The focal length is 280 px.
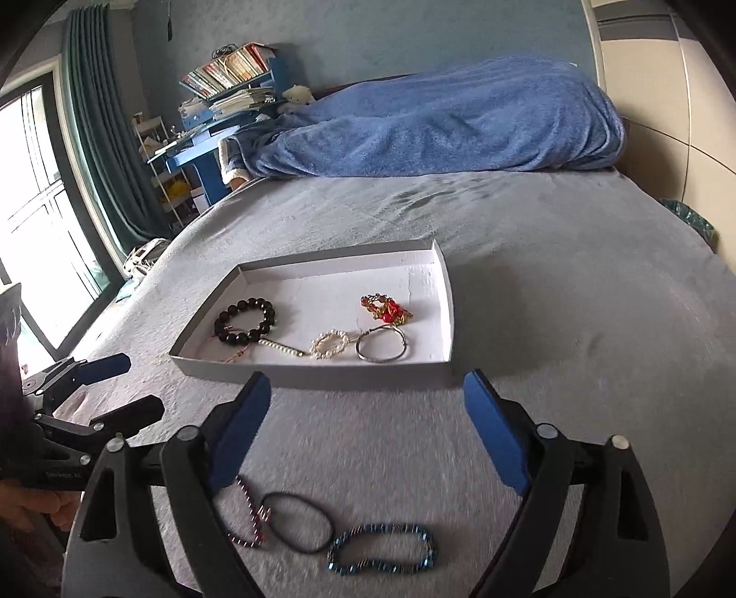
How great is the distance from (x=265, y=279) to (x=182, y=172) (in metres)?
2.092

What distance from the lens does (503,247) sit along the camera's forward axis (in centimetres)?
35.6

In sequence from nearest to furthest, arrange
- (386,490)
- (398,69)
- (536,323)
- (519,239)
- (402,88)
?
(386,490) → (536,323) → (519,239) → (402,88) → (398,69)

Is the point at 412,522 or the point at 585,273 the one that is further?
the point at 585,273

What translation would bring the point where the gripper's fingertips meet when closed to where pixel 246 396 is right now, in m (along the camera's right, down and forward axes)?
(-0.044, -0.002, -0.036)

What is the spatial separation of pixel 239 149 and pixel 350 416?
1003mm

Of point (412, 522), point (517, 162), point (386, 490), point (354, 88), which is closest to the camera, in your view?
point (412, 522)

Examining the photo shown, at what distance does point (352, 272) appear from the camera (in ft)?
1.226

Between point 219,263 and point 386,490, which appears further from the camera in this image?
point 219,263

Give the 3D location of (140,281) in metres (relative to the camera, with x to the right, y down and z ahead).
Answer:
(-1.276, -0.117, 1.238)

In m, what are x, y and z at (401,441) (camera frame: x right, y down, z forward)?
(0.028, 0.103, 0.189)

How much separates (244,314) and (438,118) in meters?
0.762

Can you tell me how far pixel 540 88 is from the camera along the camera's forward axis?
528 mm

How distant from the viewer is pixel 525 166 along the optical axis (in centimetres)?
62.3

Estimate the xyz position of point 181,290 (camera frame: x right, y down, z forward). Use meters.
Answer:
(-0.341, -0.021, 0.450)

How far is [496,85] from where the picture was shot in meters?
0.630

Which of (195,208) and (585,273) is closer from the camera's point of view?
(585,273)

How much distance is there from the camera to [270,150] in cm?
86.5

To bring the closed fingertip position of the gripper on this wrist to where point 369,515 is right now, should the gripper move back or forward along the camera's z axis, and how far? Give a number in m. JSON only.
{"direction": "forward", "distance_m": 0.020}

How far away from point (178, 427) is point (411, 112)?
37.84 inches

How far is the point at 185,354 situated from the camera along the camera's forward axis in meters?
0.281

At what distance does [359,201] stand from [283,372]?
1.515ft

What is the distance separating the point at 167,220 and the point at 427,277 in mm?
2196

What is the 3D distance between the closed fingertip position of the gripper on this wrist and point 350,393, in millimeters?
111

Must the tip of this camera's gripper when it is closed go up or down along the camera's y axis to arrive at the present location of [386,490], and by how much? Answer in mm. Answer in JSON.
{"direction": "down", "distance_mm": 92}

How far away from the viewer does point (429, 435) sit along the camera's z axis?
0.618 ft

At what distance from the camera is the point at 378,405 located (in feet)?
0.714
